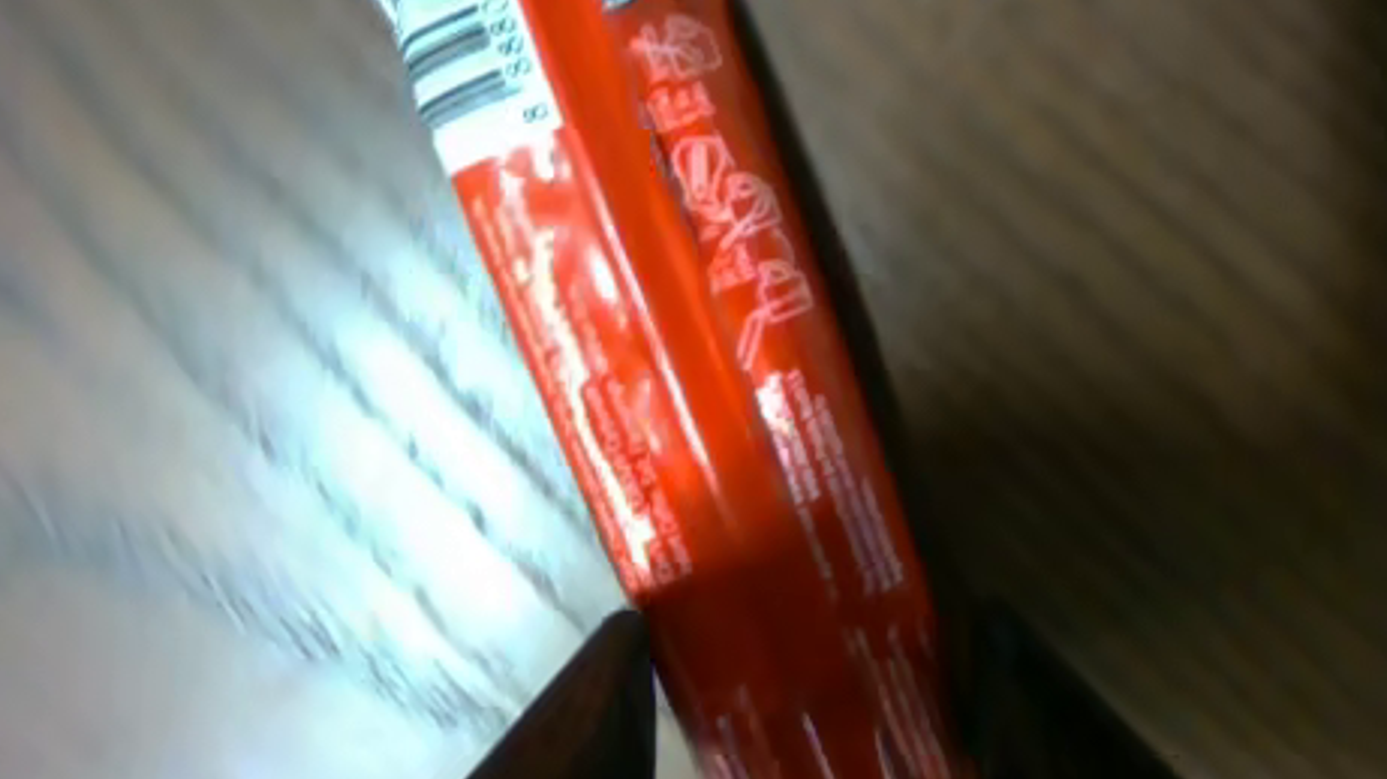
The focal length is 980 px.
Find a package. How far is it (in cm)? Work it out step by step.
Position in the image: (585, 91)
Edge pixels: (534, 369), (818, 268)
Size in the image = √((818 − 534)² + (369 − 268)²) = 301 px
Physical size ≈ 2.7 cm
Distance = focal length × physical size / size in the image = 980 × 2.7 / 301 = 8.8 cm
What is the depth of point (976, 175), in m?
0.09
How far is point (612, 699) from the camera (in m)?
0.07
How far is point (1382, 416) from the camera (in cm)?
9.3
